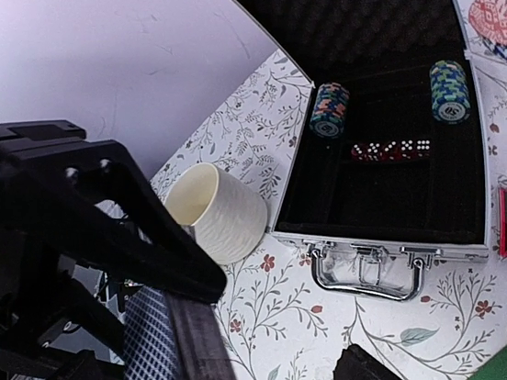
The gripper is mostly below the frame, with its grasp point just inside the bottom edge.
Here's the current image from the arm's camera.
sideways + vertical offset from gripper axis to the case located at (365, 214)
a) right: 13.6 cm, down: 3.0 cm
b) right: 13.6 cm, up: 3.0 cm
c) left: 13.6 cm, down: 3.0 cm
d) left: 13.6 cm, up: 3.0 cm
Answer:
a) right: 13.6 cm, down: 3.0 cm
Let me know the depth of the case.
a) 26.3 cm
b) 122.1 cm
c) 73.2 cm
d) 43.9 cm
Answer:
a) 26.3 cm
